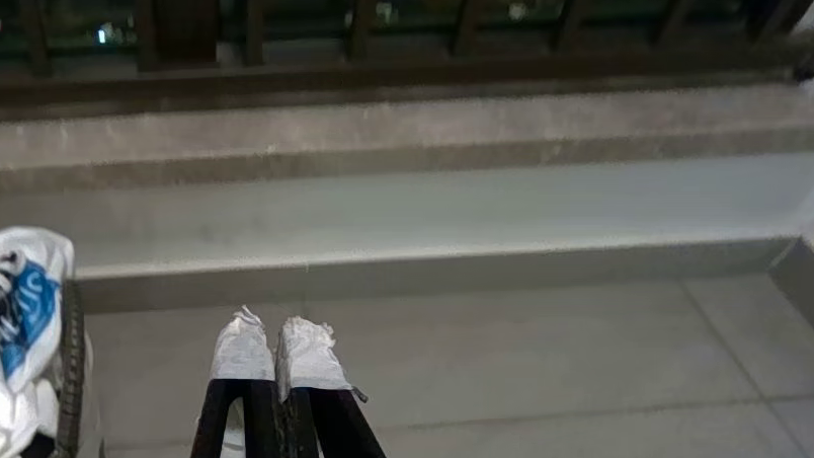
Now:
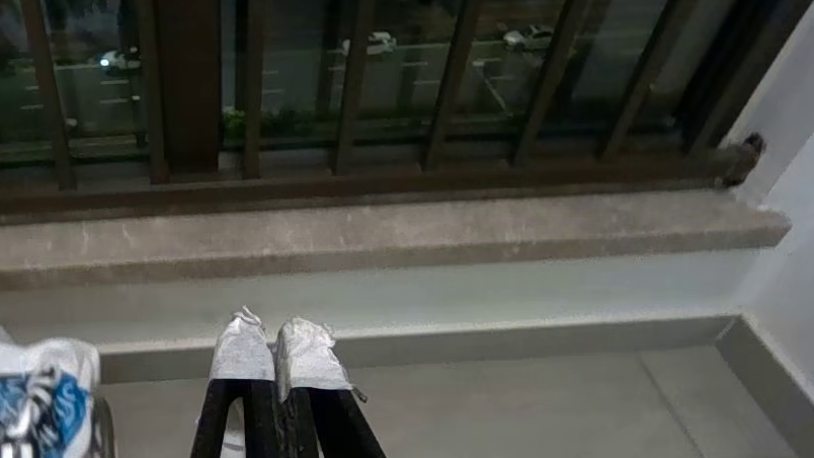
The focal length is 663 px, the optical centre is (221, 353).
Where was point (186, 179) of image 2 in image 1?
[179, 68]
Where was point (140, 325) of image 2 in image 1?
[128, 245]
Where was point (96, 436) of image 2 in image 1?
[68, 337]
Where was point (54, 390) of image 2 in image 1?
[15, 278]
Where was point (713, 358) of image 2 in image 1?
[766, 287]
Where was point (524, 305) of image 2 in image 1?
[559, 224]
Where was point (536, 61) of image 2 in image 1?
out of view
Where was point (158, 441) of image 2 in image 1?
[148, 375]
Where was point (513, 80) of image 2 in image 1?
out of view
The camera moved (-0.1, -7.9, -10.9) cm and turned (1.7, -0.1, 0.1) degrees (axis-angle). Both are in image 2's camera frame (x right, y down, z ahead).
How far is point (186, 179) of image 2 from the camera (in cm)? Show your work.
In image 1: (179, 68)
Lens distortion: small
Corrected for the turn = (179, 68) rotated by (-1.7, 0.1, -0.1) degrees = (180, 91)
Disparity in y = 91 − 179 = -88 px
Pixels from centre = 91 − 353 = -262 px
Depth = (focal length × move down − pixels from centre × move ahead) / disparity = (663 × (-7.9) − (-262) × (-10.9)) / (-88) = (-5237.7 − 2855.8) / (-88) = -8093.5 / (-88) = 92.0 cm
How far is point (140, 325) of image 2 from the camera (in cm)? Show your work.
In image 1: (128, 245)
Lens distortion: small
Corrected for the turn = (128, 245) rotated by (-1.7, 0.1, -0.1) degrees = (129, 265)
Disparity in y = 265 − 325 = -60 px
Pixels from centre = 265 − 353 = -88 px
Depth = (focal length × move down − pixels from centre × move ahead) / disparity = (663 × (-7.9) − (-88) × (-10.9)) / (-60) = (-5237.7 − 959.2) / (-60) = -6196.9 / (-60) = 103.3 cm
